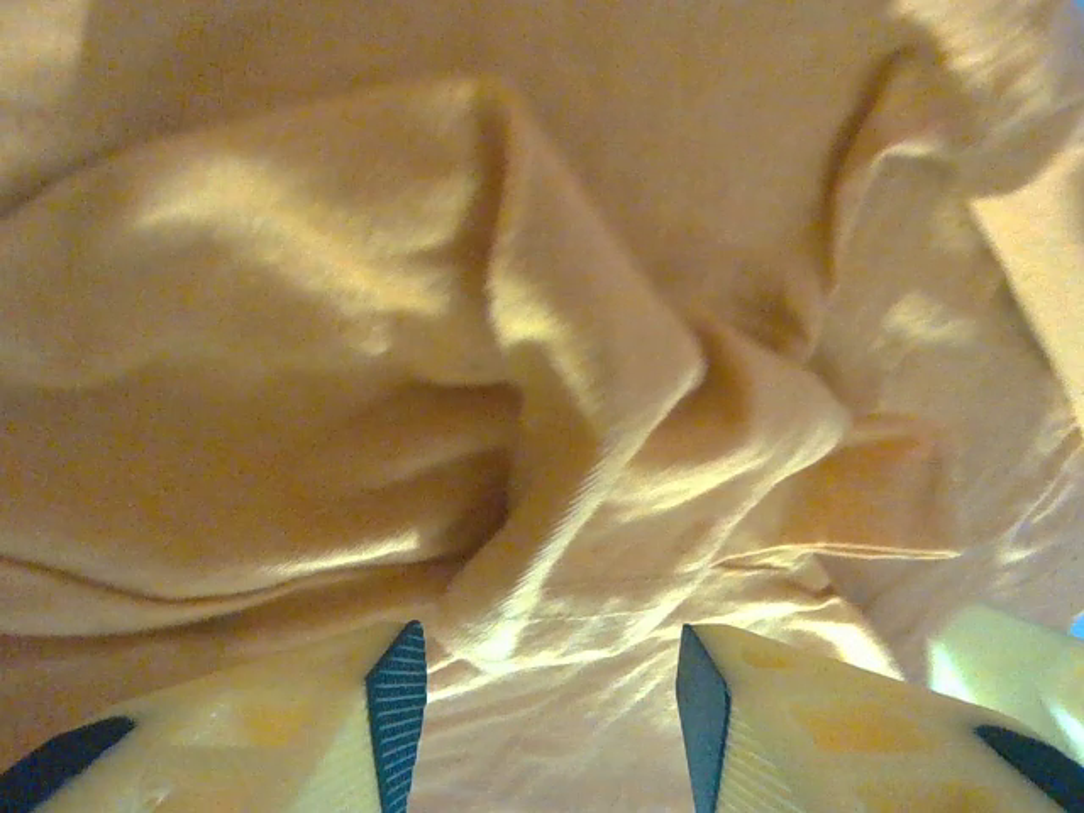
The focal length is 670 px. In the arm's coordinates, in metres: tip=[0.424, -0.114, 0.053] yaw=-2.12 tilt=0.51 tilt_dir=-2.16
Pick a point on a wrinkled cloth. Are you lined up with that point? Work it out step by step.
Wrinkled cloth: at (558, 425)
Going straight down, the gripper lands at: (510, 558)
Gap right in the image ≈ 0.007 m
Gap up in the image ≈ 0.023 m
Image right, in the arm's axes = (cos(yaw), sin(yaw)) = (cos(-2.12), sin(-2.12)) = (-0.522, -0.853)
Image up, in the arm's axes = (-sin(yaw), cos(yaw)) = (0.853, -0.522)
Move = gap right × image right + gap up × image up = 0.007 × (-0.522, -0.853) + 0.023 × (0.853, -0.522) = (0.016, -0.018) m
Target = tip + move = (0.424, -0.114) + (0.016, -0.018) = (0.440, -0.132) m
Length of the move = √(0.016² + (-0.018)²) = 0.024 m
Lined up (within 0.02 m)? 0.024 ≥ 0.02, so no
